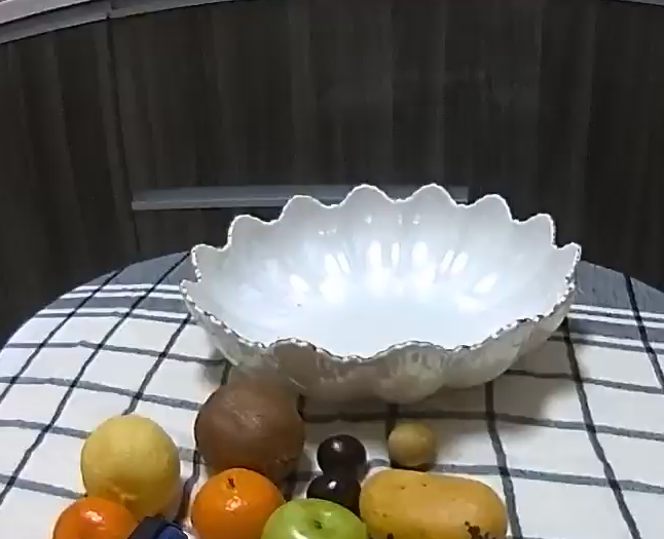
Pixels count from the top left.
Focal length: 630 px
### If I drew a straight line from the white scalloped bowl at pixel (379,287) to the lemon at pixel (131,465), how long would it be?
11.7 in or so.

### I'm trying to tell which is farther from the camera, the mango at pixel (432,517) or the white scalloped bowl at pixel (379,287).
It's the white scalloped bowl.

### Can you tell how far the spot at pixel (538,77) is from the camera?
Roughly 34.6 in.

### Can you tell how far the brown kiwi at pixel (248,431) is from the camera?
12.6 in or so.

